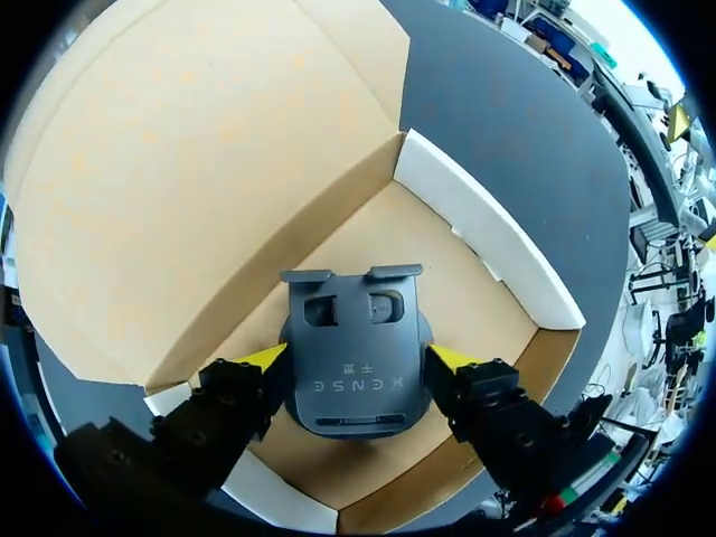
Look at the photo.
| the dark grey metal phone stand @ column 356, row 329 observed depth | 10 centimetres |
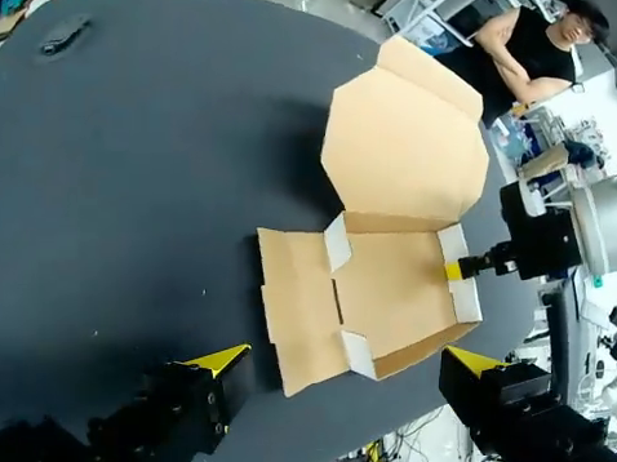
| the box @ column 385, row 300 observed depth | 28 centimetres |
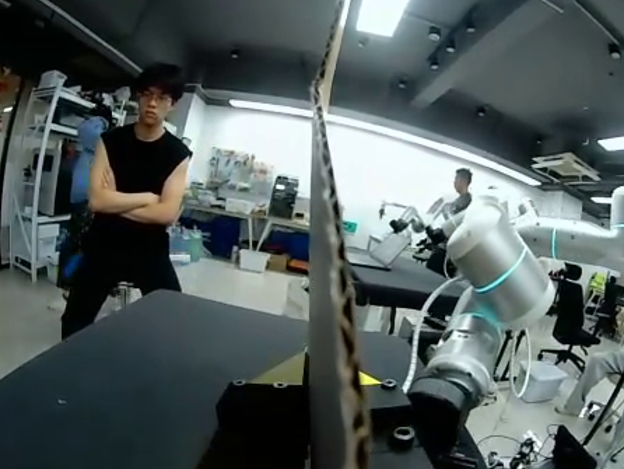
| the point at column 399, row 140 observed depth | 487 centimetres |
